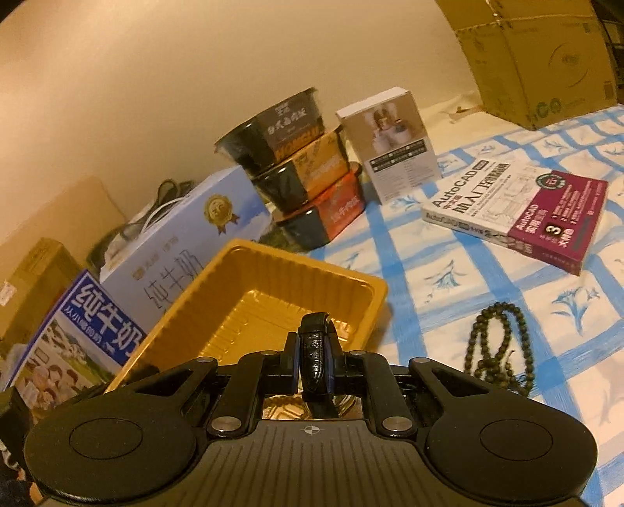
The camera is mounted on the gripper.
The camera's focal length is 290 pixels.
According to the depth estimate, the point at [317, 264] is 33.8 centimetres from the camera.
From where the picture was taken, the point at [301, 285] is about 35.8 centimetres away.
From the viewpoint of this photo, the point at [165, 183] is 109.1 centimetres away.
